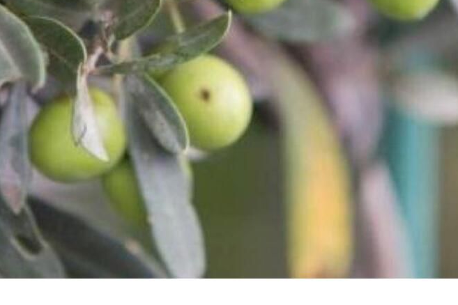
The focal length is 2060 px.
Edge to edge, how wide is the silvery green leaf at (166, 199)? 0.9 centimetres
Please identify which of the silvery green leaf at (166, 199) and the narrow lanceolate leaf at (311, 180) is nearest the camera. The silvery green leaf
